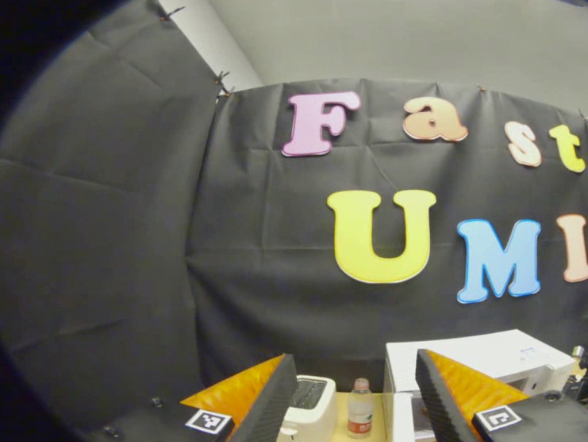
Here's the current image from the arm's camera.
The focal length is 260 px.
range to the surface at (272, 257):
31.1 inches.
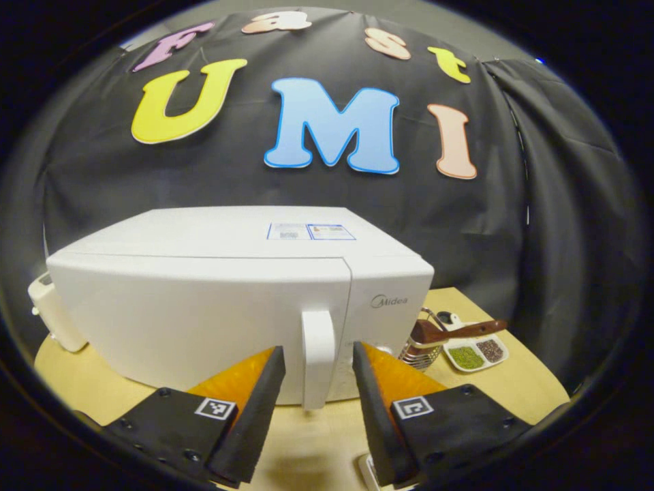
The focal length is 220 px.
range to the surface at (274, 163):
19.7 inches.
